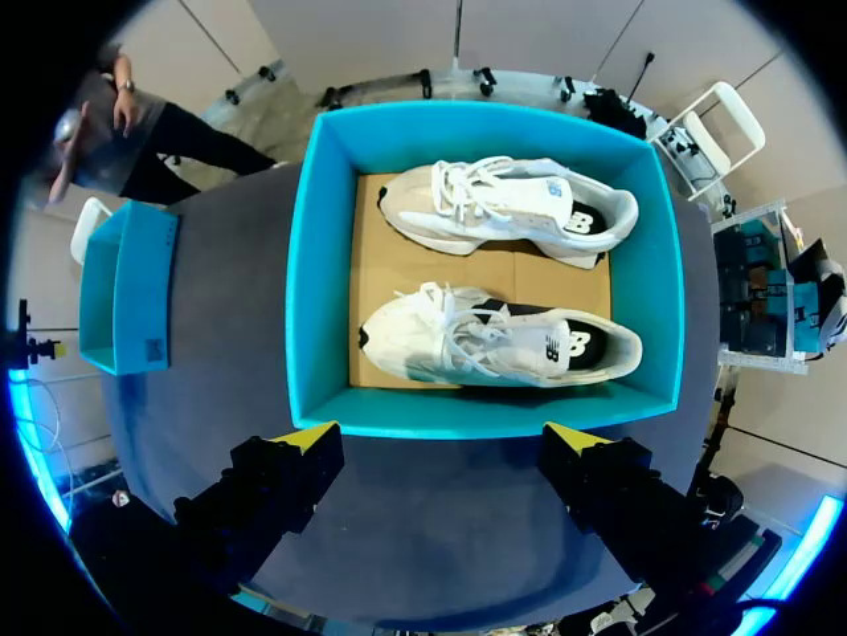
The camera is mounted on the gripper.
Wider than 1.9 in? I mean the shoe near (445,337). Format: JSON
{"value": true}
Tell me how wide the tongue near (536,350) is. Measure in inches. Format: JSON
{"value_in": 1.7}
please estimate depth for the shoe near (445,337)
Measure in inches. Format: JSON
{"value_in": 10.0}
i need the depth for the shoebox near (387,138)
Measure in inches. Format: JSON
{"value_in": 10.0}
